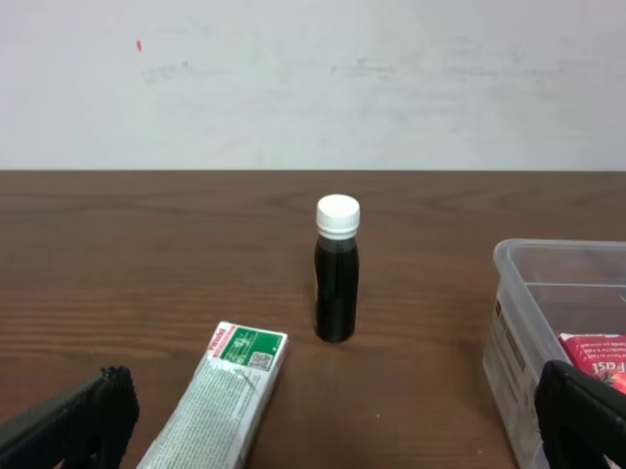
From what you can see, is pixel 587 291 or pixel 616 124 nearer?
pixel 587 291

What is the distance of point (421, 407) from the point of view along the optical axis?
28.5 centimetres

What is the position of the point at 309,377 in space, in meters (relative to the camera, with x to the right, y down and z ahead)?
(-0.002, 0.104, 0.307)

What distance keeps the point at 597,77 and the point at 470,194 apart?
232 millimetres

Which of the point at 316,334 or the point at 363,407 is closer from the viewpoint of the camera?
the point at 363,407

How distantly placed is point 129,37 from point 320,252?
41.4cm

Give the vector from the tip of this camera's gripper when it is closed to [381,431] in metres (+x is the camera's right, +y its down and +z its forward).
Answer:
(0.042, 0.093, 0.174)

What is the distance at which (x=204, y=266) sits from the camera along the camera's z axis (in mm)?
420

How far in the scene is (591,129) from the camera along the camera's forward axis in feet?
1.918

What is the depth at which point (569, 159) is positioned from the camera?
0.608 m

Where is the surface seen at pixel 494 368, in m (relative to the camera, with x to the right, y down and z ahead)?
(0.122, 0.090, 0.280)

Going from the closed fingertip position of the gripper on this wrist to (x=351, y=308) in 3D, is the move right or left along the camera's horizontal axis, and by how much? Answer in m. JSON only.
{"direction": "right", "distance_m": 0.027}

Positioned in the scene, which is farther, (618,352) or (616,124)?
(616,124)

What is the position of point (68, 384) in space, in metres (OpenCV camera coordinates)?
(-0.172, 0.106, 0.301)

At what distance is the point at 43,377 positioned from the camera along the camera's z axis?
0.306m

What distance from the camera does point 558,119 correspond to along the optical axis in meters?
0.577

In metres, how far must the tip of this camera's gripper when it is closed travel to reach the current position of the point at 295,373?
0.225

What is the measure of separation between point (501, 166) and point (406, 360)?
40.9 centimetres

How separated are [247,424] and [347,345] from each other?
11.1 centimetres

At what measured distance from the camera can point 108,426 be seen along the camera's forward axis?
0.283 ft

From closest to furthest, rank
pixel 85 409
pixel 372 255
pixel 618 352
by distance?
1. pixel 85 409
2. pixel 618 352
3. pixel 372 255

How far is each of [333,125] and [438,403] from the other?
403 millimetres

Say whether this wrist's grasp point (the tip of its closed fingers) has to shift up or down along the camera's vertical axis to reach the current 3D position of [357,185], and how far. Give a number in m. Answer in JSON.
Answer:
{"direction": "up", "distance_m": 0.101}

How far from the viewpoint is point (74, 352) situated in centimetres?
32.7

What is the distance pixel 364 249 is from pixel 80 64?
433 millimetres

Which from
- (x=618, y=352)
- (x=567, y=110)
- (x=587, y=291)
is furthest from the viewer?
(x=567, y=110)

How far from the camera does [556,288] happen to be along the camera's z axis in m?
0.288
